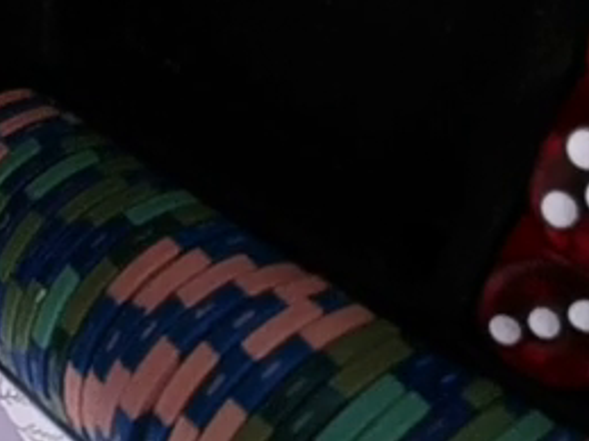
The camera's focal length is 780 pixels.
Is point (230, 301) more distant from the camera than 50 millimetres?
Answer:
Yes.
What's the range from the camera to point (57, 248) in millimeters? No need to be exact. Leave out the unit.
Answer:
96
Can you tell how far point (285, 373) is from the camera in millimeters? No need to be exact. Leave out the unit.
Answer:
82
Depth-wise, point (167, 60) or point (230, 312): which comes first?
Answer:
point (230, 312)
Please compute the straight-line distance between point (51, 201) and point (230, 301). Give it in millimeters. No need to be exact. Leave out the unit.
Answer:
30
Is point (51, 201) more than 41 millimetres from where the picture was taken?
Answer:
Yes.
